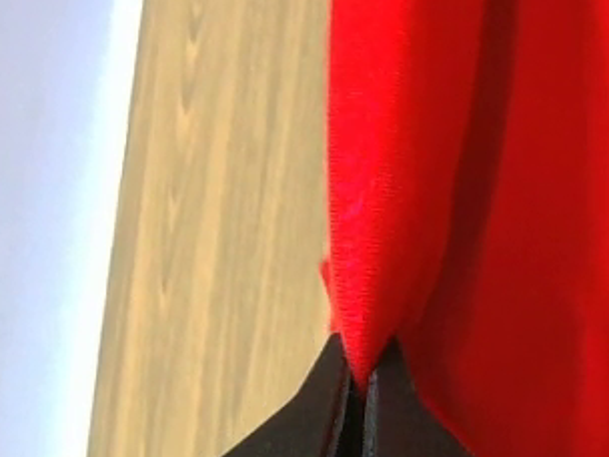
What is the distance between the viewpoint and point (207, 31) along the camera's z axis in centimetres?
39.7

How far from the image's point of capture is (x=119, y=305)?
446mm

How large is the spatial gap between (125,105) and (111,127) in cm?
1.9

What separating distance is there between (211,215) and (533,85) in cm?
22.0

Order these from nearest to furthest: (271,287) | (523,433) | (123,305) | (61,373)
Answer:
(523,433), (271,287), (123,305), (61,373)

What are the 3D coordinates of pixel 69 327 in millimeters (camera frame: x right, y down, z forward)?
(-139, 60, 486)

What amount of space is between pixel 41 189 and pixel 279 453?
41.1 cm

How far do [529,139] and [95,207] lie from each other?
34.7 cm

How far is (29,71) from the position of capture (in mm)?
460

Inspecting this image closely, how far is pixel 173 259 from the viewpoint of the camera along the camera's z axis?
0.404 metres

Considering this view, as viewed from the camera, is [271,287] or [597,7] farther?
[271,287]

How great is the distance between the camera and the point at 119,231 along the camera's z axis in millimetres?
454

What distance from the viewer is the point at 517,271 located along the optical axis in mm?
178

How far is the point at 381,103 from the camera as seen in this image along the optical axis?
0.424ft

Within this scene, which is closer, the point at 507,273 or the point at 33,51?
the point at 507,273

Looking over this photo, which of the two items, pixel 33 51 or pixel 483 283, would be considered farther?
pixel 33 51

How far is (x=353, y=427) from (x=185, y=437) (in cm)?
29.7

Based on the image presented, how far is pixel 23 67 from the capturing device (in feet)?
1.506

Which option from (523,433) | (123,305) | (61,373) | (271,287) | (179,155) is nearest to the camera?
(523,433)

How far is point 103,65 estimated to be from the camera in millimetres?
482

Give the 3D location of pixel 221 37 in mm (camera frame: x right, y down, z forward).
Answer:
(-39, -91, 387)

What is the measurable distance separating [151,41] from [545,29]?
29.9 cm

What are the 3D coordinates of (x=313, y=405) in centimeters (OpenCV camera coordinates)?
(0.1, 2.4, 10.7)
